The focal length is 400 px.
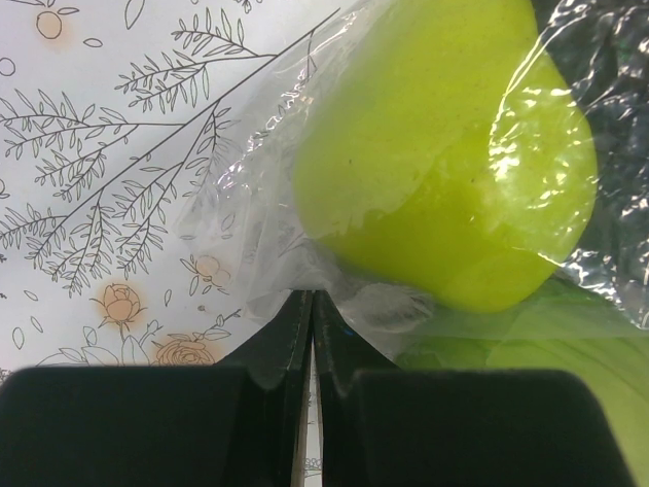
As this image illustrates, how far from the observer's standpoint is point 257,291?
0.168 metres

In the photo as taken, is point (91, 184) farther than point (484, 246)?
Yes

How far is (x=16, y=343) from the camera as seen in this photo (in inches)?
7.16

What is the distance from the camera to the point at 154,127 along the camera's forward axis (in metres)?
0.143

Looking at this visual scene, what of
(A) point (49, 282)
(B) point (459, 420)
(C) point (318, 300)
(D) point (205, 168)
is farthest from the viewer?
(A) point (49, 282)

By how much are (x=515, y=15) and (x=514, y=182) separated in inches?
1.48

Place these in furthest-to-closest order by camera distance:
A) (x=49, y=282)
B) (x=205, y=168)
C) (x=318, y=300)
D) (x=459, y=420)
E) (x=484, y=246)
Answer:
(x=49, y=282) → (x=205, y=168) → (x=318, y=300) → (x=484, y=246) → (x=459, y=420)

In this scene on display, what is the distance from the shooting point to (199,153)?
146 millimetres

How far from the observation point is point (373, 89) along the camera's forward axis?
0.095 metres

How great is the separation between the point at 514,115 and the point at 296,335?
0.071 metres

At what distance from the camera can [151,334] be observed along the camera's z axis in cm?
17.8

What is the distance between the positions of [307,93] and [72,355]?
160 millimetres

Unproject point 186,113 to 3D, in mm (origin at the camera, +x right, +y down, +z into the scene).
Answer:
(-49, -46, 141)

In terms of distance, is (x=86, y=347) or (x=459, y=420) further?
(x=86, y=347)

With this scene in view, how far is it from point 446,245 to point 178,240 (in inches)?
4.28

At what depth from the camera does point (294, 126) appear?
5.57 inches

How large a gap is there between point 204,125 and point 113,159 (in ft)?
0.123

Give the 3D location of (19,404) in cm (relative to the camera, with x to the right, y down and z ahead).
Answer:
(-2.4, 1.2, 3.0)

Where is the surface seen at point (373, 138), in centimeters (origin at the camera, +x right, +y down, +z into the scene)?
(1.1, -2.4, 9.3)

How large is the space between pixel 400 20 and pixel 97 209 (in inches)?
5.06

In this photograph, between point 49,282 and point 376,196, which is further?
point 49,282

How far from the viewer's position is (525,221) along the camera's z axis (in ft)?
0.308

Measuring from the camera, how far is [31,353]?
18.4cm
